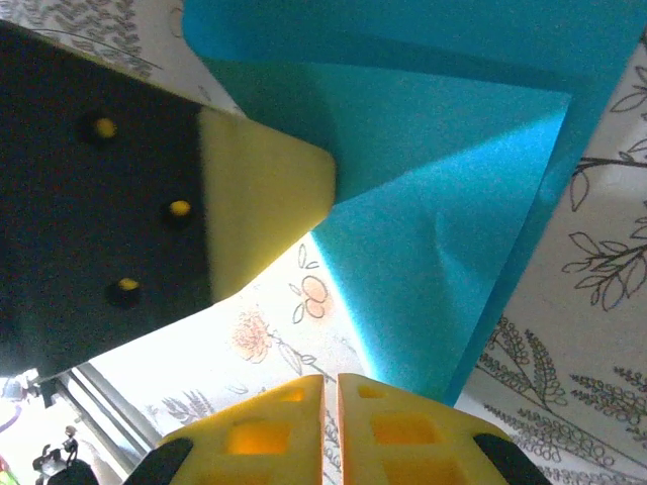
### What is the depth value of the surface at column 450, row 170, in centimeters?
About 8.0 centimeters.

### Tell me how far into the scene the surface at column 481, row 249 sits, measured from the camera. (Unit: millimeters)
Around 81 millimeters.

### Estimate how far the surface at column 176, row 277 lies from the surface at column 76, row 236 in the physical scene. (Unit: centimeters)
roughly 1.7 centimeters

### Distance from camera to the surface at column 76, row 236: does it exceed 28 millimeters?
Yep

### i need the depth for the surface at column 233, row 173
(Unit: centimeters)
Looks like 6.8 centimeters.

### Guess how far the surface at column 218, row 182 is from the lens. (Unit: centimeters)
6.7 centimeters or so.

